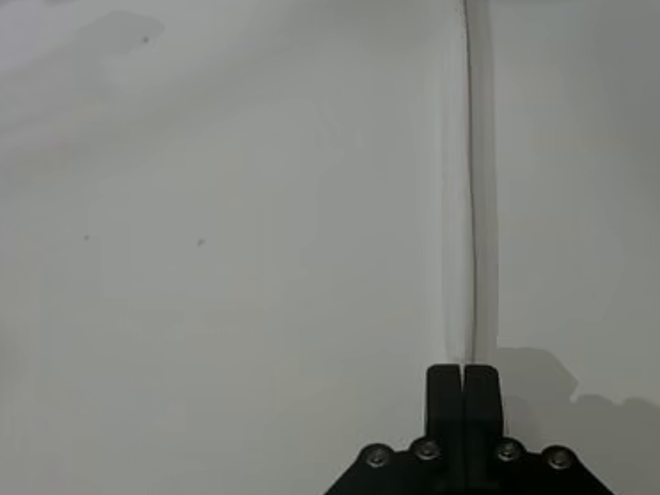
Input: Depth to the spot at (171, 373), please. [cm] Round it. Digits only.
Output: 19
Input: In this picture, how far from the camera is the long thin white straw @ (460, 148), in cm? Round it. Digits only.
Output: 22
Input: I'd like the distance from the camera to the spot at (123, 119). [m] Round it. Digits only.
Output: 0.23
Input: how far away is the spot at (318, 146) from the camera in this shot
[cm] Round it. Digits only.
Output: 22
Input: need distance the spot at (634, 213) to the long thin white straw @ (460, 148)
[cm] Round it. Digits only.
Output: 6
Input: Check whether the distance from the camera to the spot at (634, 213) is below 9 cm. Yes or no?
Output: no
